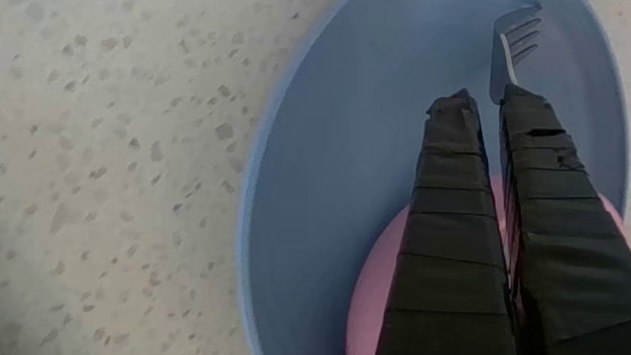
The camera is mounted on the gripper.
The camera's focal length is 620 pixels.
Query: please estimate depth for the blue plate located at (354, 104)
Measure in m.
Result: about 0.199 m
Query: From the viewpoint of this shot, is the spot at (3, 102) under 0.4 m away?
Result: yep
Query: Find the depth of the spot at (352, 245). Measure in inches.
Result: about 8.3 in
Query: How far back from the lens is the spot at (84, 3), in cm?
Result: about 16.6 cm
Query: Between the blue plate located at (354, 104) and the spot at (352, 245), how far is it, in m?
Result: about 0.048 m
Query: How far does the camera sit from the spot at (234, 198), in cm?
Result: about 19.6 cm
